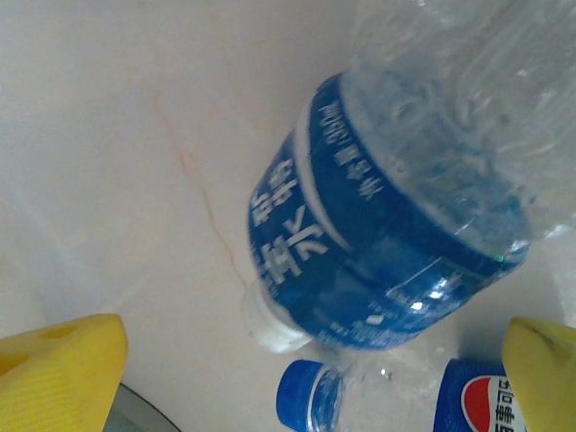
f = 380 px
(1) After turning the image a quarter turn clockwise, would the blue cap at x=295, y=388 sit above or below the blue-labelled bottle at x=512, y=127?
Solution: above
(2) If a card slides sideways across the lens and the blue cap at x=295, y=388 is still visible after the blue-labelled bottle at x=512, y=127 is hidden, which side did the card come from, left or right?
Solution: right
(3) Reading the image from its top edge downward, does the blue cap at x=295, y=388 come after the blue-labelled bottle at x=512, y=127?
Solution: yes
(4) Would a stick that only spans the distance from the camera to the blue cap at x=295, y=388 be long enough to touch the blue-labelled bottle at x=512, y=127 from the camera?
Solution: yes
